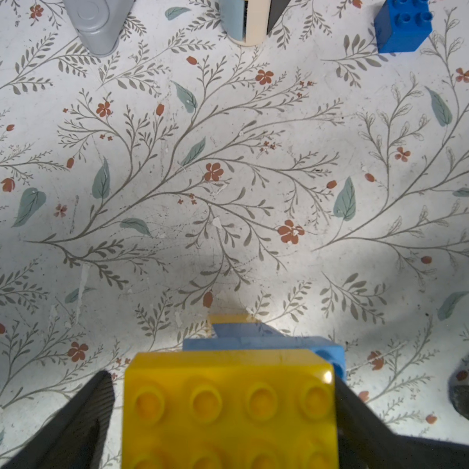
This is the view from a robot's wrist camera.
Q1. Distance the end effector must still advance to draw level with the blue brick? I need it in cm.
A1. Approximately 19.2 cm.

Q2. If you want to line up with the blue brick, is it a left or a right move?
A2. Easy: right.

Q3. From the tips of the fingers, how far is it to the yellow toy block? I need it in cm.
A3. Approximately 2.4 cm.

